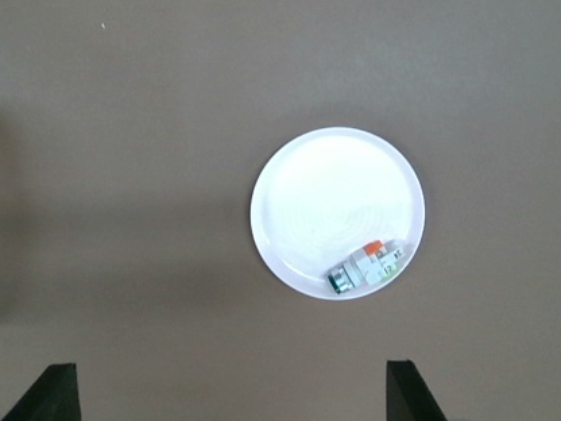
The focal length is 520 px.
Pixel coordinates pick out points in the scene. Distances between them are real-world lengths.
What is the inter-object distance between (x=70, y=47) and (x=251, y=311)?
35.0 cm

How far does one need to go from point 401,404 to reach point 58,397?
88 mm

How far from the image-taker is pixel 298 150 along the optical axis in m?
0.558

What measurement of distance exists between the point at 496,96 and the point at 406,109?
3.80 inches

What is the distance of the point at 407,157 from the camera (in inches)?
22.22

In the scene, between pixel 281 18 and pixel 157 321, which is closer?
pixel 281 18

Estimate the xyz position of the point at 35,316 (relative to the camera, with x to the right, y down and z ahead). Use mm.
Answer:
(-280, 121, 594)

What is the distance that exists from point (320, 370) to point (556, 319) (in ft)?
0.879

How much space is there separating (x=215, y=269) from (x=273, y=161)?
13.8cm

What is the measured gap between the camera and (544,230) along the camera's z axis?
1.886 feet

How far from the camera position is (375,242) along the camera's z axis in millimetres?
573

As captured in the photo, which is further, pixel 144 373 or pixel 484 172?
pixel 144 373

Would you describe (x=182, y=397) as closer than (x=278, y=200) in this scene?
No

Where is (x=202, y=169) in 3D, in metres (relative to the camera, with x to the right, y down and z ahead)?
(-0.085, -0.045, 0.568)

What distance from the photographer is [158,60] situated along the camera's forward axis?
55.0cm

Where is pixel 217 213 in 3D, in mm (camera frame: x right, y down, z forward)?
(-69, 3, 575)

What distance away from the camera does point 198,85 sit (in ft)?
1.816

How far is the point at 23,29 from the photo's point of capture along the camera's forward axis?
545 mm

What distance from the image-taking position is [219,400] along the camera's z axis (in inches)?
23.90

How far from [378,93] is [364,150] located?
6.2 cm

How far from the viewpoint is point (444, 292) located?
0.586 m
